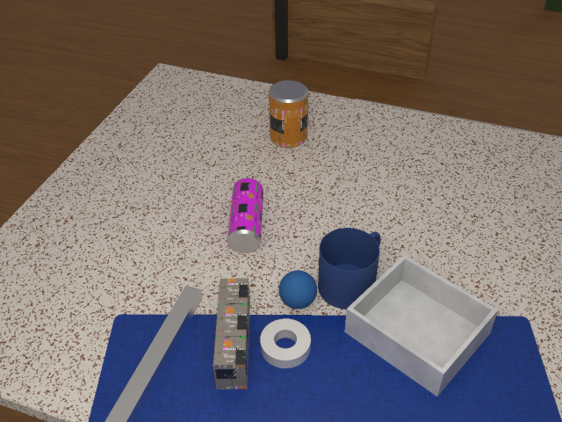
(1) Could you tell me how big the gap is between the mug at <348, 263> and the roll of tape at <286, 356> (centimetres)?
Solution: 6.7 centimetres
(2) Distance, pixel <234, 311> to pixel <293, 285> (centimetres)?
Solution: 9.6 centimetres
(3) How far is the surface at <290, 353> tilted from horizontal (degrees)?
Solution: 0°
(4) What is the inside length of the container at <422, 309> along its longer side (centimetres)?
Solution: 14.4 centimetres
